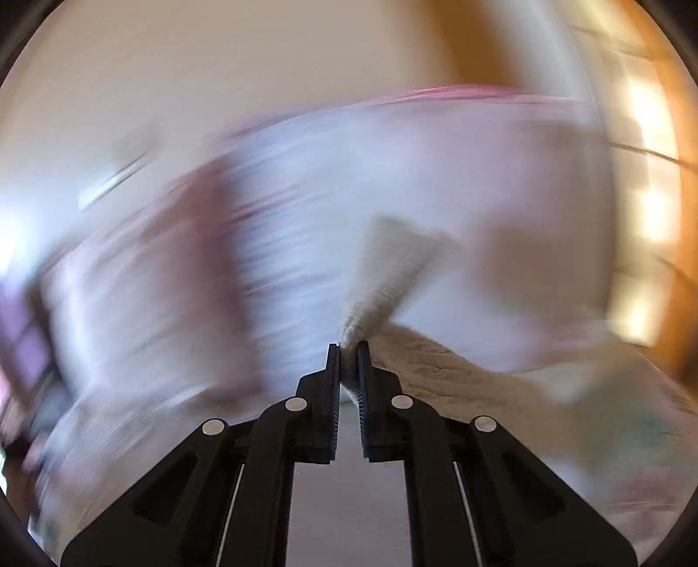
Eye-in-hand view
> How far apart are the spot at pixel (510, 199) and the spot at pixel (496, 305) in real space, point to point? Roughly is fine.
around 10 centimetres
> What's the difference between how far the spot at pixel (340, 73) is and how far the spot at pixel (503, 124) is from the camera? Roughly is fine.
around 8 centimetres
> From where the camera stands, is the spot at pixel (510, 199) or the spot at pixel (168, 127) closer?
the spot at pixel (510, 199)
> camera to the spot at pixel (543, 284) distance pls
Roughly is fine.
around 21 centimetres
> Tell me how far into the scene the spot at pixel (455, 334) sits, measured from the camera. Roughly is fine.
around 24 centimetres
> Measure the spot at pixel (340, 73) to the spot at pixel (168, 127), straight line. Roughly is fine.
around 25 centimetres
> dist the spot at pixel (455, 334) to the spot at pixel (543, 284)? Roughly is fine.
around 11 centimetres
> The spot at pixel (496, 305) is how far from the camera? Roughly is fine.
around 23 centimetres
